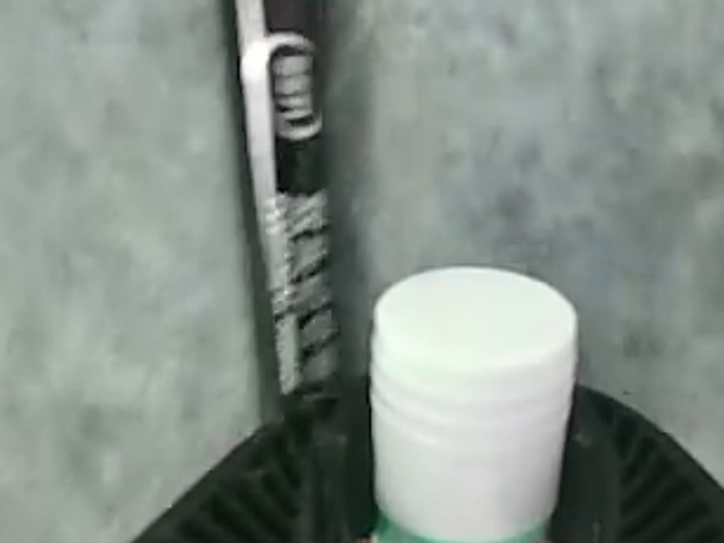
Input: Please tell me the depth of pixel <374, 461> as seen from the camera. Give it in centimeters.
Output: approx. 12.0 cm
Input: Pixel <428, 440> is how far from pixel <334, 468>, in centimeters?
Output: approx. 1.2 cm
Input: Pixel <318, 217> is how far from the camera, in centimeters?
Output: approx. 12.7 cm
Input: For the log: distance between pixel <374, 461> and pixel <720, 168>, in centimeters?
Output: approx. 5.3 cm
